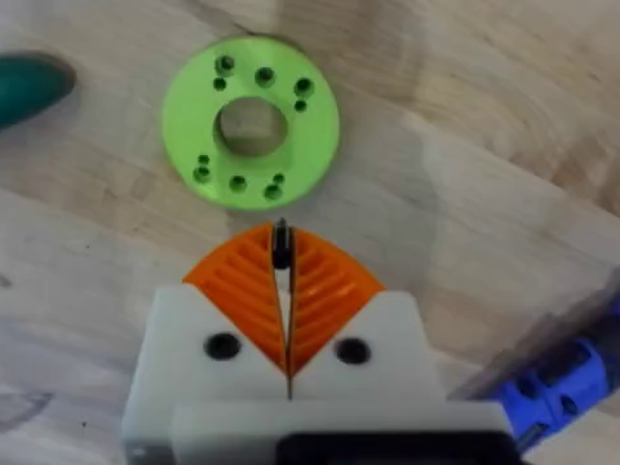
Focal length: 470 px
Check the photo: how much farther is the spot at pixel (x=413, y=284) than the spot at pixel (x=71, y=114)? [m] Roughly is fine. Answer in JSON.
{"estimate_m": 0.08}
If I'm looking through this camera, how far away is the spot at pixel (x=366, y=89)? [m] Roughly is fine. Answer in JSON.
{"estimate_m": 0.25}
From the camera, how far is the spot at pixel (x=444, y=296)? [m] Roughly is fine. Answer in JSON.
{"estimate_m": 0.32}
